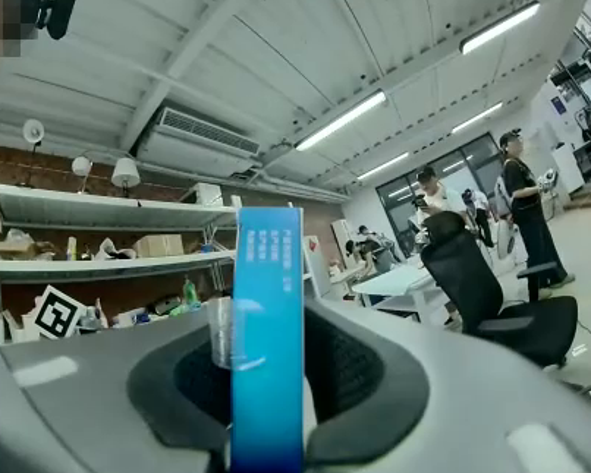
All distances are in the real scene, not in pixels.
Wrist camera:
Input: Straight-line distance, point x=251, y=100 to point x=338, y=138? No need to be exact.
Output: Around 181 cm.
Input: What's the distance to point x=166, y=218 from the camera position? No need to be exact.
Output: Maybe 177 cm.
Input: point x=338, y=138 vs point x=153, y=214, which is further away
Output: Point x=338, y=138 is farther.
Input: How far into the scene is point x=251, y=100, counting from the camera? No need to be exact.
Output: Approximately 200 cm.
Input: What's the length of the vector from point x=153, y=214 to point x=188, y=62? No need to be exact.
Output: Estimated: 121 cm.
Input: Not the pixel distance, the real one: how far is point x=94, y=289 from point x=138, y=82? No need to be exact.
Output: Looks like 176 cm.
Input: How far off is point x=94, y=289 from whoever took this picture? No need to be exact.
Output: It's about 139 cm away.
